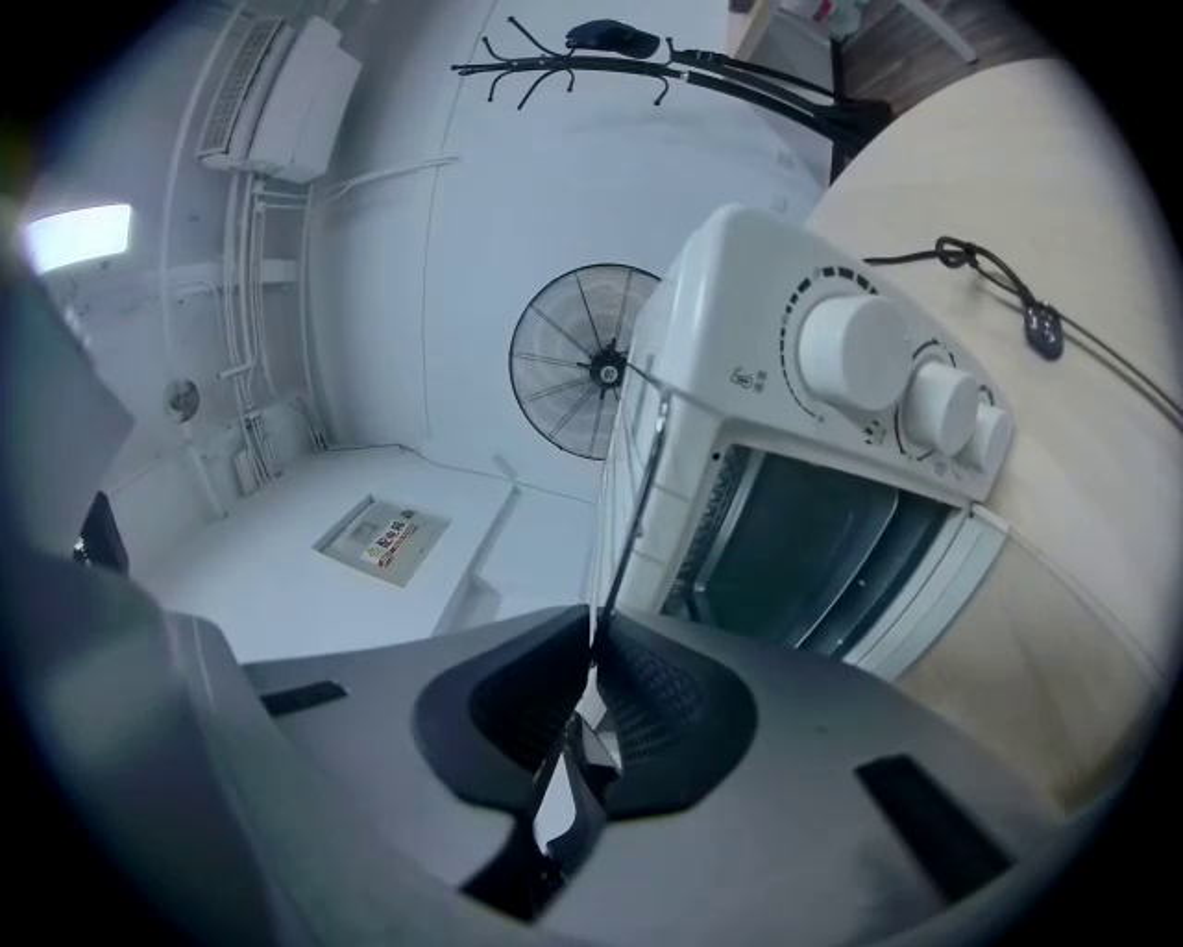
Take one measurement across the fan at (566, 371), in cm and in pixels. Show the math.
Physical size: about 70.1 cm
Endpoints: (546, 438), (599, 264)
Size in pixels = sqrt((599 - 546)^2 + (438 - 264)^2) = 182 px
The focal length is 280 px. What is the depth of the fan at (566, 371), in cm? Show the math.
Distance = focal length * physical size / size in pixels = 280 * 70.1 / 182 = 107.8 cm
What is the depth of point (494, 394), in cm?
152.6
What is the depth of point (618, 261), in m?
1.17
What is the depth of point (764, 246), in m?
0.06
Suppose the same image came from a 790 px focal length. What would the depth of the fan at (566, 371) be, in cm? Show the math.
Distance = focal length * physical size / size in pixels = 790 * 70.1 / 182 = 304.3 cm
